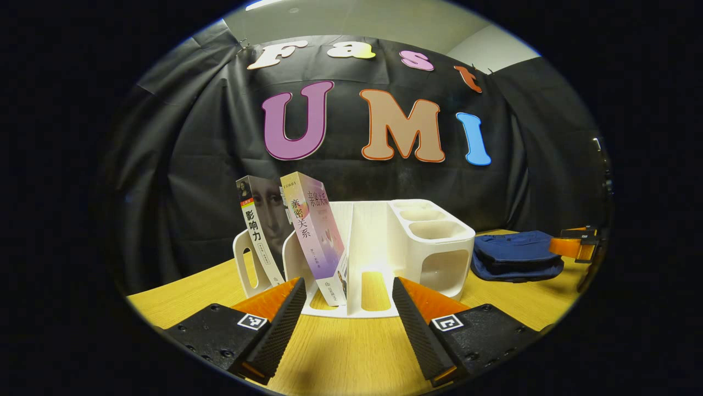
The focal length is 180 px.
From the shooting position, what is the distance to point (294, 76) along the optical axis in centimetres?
49.3

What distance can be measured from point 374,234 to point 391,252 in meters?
0.067

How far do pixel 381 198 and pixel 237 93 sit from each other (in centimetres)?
77.5

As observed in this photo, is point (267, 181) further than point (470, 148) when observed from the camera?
No

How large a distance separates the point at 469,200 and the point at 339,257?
590 millimetres

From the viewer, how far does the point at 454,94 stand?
0.569 metres

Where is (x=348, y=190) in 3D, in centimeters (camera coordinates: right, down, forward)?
(-0.8, -4.0, 57.5)

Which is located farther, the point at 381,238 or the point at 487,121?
the point at 487,121

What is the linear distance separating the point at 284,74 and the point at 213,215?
687mm

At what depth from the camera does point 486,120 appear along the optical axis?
59.1 centimetres

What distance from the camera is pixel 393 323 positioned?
0.582ft

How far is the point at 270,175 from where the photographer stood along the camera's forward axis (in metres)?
0.562

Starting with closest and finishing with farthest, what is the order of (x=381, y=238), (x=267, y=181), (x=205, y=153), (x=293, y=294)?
(x=293, y=294) → (x=267, y=181) → (x=381, y=238) → (x=205, y=153)

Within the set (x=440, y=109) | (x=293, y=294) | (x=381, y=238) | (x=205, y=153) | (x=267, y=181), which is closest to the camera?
(x=293, y=294)

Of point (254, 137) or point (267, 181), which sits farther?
point (254, 137)

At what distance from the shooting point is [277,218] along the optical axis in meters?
0.280

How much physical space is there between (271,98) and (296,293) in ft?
2.294

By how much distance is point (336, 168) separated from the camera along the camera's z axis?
556 mm

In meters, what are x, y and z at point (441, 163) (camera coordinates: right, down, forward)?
(0.340, -0.161, 0.587)

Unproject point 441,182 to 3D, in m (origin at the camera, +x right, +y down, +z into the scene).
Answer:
(0.337, -0.078, 0.591)

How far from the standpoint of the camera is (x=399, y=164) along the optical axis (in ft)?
1.864

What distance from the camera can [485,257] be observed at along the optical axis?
303 millimetres

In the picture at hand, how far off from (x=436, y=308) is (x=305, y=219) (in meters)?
0.188
